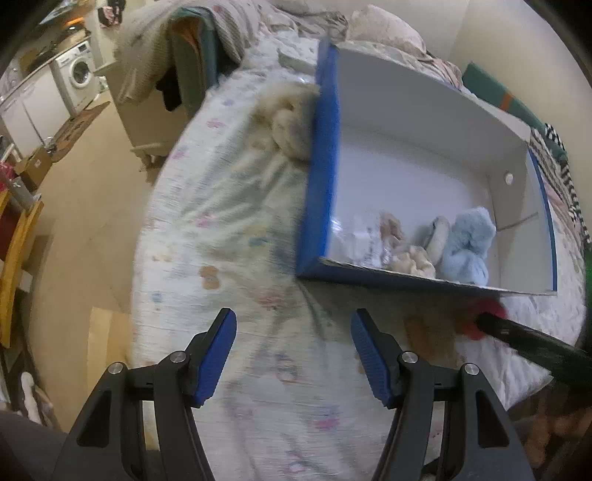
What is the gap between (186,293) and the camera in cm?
19.8

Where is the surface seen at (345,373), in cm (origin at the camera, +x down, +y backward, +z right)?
(11.2, -18.5, 4.8)

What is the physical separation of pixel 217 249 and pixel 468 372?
22.5 cm

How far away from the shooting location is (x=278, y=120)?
10.36 inches

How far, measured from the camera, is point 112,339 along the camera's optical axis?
0.442m

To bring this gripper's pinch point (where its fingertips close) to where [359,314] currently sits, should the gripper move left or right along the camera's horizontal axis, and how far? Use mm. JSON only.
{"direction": "right", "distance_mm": 33}

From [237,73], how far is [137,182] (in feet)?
2.535

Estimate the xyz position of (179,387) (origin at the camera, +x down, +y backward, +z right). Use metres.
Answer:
(0.044, -0.057, -0.037)

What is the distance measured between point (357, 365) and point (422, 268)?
0.371 feet

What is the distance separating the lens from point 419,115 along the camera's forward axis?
0.744 feet

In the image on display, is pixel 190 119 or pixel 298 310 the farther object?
pixel 190 119

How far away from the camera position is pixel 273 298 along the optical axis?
0.209m

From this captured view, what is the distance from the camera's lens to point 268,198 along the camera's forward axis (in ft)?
0.863

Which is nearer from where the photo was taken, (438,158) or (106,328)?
(438,158)

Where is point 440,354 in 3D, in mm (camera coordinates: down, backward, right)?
(116, -200, 167)

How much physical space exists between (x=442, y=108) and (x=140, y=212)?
1018 mm

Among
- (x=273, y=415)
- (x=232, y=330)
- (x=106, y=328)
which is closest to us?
(x=232, y=330)

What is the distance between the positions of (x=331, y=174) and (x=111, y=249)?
957 mm

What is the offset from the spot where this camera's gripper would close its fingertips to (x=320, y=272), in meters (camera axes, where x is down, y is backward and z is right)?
(-0.020, -0.034, 0.020)

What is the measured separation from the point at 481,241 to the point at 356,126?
8.76 inches

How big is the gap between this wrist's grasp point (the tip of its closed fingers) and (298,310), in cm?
7.7

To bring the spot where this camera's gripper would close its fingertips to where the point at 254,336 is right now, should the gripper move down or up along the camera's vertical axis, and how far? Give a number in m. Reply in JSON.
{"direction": "down", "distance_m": 0.042}

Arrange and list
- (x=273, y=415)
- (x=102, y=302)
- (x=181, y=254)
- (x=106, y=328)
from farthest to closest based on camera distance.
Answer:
(x=102, y=302)
(x=106, y=328)
(x=181, y=254)
(x=273, y=415)

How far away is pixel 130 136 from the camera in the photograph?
69.1 cm

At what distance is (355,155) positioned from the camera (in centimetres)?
27.1

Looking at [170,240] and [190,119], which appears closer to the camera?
[170,240]

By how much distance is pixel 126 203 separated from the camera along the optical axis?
0.799 meters
